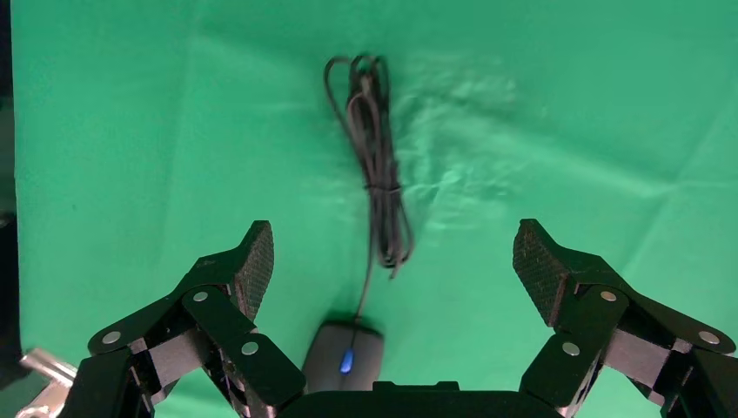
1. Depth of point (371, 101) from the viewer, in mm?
Approximately 228 millimeters
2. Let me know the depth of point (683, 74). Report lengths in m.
Approximately 0.239 meters
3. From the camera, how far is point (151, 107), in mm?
Approximately 226 millimeters
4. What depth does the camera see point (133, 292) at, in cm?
Approximately 26.6 centimeters
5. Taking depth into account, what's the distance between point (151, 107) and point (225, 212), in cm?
Approximately 7.6 centimeters
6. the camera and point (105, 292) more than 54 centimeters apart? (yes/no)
No
